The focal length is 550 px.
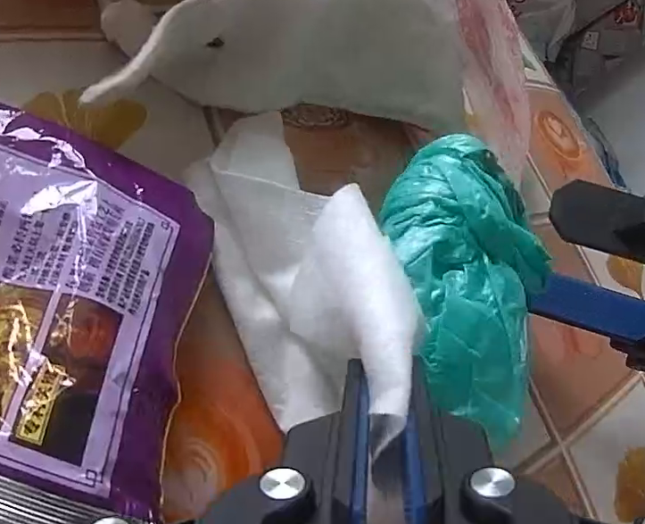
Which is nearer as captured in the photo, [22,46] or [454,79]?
[22,46]

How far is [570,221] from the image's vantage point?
0.557 feet

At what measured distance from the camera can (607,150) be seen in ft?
5.121

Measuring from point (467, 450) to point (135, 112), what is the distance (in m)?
0.157

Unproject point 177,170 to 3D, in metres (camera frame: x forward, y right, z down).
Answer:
(0.183, -0.050, -0.031)

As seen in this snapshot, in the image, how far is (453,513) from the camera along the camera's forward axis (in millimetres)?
77

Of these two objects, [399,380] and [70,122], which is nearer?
[399,380]

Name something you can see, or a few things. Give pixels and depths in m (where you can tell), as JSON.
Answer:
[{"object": "white glove", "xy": [287, 21], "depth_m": 0.181}, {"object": "crumpled green plastic bag", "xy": [466, 262]}, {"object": "white tissue", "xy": [305, 262]}]

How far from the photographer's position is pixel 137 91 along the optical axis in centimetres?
18.8

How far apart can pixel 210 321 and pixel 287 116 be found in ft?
0.314

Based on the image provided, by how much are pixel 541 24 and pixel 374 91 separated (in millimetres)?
1446

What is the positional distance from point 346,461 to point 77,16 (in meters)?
0.193

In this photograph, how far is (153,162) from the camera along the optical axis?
7.07 inches

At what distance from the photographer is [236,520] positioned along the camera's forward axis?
7.3 centimetres

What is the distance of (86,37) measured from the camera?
18.7 cm

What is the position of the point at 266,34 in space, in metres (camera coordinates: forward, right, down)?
(0.181, -0.021, -0.079)

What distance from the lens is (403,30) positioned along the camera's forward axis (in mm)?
210

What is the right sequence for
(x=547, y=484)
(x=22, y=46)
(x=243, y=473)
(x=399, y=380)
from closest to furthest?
(x=399, y=380) → (x=243, y=473) → (x=22, y=46) → (x=547, y=484)
